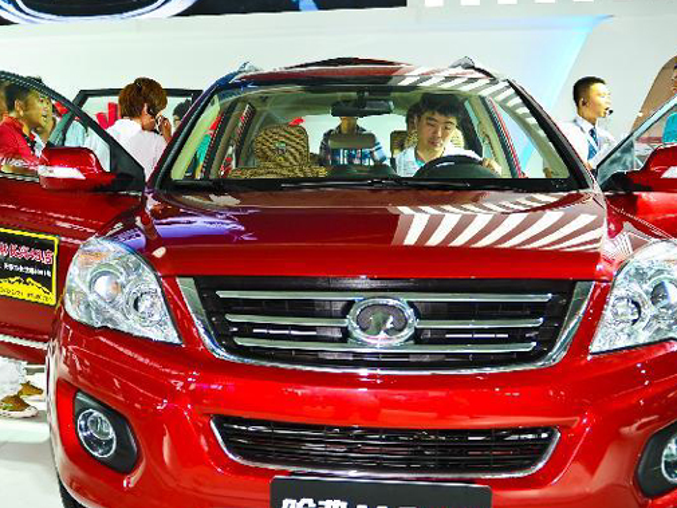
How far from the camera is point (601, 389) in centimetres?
201

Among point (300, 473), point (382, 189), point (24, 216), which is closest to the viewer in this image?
point (300, 473)

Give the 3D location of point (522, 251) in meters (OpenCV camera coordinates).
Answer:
(0.37, -0.01, 2.13)

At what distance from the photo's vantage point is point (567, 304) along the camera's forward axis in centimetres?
209

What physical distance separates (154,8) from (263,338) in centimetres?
601

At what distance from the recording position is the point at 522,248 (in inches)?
84.6

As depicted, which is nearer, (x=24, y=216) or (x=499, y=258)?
(x=499, y=258)

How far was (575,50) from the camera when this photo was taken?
7.09 meters

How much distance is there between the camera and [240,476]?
1.98 metres

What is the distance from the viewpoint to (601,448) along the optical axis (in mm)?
1987

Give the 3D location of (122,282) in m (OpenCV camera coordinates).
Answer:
(-0.46, 0.06, 2.16)

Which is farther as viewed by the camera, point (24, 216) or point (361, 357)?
point (24, 216)

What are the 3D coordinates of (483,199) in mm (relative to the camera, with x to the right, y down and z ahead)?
(358, -137, 2585)

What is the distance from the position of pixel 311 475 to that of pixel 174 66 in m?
6.00

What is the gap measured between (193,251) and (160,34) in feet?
18.8

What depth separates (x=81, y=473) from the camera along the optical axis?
83.7 inches

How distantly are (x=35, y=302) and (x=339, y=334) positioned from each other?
166 centimetres

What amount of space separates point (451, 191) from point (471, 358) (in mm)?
719

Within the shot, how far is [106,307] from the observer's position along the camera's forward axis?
216 cm

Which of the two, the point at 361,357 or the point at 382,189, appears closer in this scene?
the point at 361,357

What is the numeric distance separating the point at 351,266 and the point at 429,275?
16 centimetres

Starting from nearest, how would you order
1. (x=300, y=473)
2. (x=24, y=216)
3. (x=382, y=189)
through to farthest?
(x=300, y=473) < (x=382, y=189) < (x=24, y=216)

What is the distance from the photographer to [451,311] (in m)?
2.07
